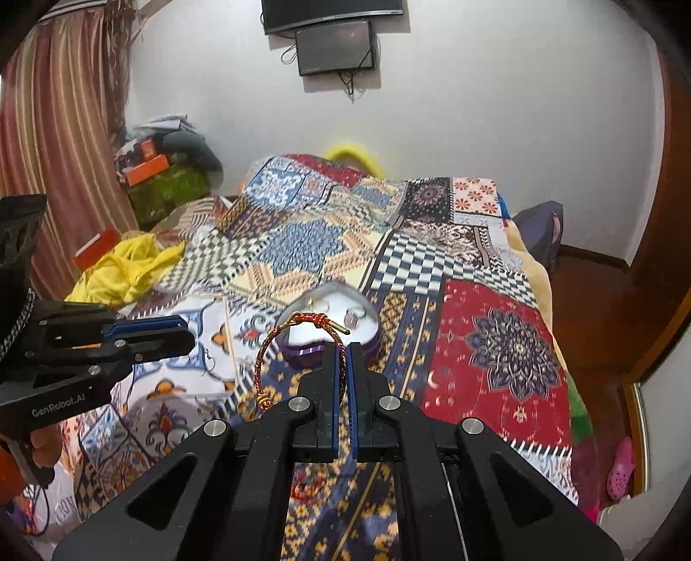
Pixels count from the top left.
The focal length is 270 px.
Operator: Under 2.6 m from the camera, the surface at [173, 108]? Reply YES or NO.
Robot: YES
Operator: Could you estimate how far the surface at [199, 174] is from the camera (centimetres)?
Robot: Measured from the camera, the surface at [199, 174] is 155.0 cm away.
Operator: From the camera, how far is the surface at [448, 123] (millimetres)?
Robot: The z-distance from the camera to the surface at [448, 123] is 1084 mm.
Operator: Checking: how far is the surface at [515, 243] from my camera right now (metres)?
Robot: Looking through the camera, the surface at [515, 243] is about 0.509 m away.
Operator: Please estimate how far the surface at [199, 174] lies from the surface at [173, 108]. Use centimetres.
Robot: The vector from the surface at [199, 174] to the surface at [173, 108] has a length of 61.5 cm.
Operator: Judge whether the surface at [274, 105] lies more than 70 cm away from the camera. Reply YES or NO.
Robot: YES
